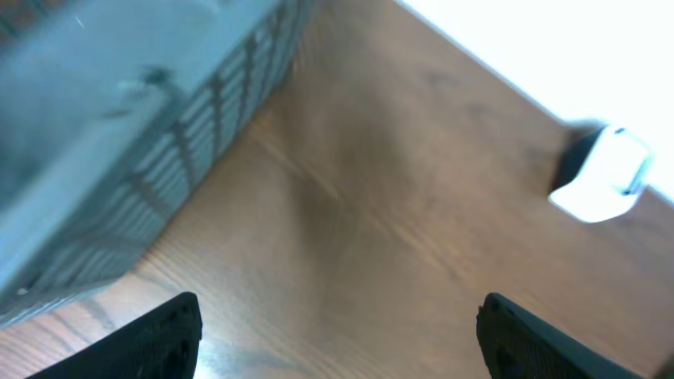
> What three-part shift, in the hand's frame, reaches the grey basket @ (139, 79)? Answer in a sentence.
For the tool tip to get to the grey basket, move it 0.076 metres to the left, 0.053 metres up and 0.065 metres forward.
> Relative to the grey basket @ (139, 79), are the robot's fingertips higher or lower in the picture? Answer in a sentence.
In the picture, the robot's fingertips appear lower than the grey basket @ (139, 79).
